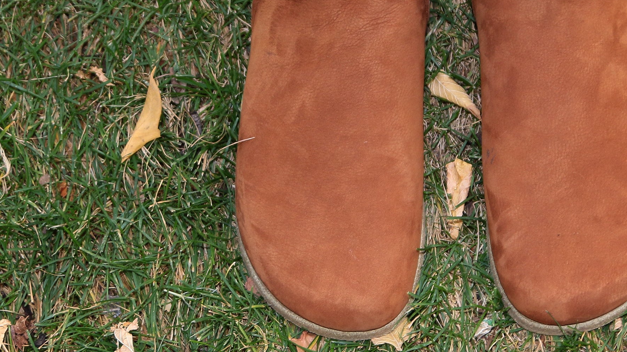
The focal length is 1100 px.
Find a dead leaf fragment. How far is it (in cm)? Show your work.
Location: (146, 121)
Edge pixels: (126, 159), (156, 69)
Span in the image = √((156 - 126)² + (159 - 69)²) = 95 px
Physical span ≈ 5.7 cm
Depth = focal length × physical span / span in the image = 1100 × 5.7 / 95 = 66.0 cm
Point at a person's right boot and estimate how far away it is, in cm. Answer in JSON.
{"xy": [336, 126], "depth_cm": 60.1}
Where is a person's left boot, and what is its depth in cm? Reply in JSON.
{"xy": [571, 122], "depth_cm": 60.5}
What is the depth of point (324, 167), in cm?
60.1
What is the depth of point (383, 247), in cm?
60.3
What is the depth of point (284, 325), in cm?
63.3
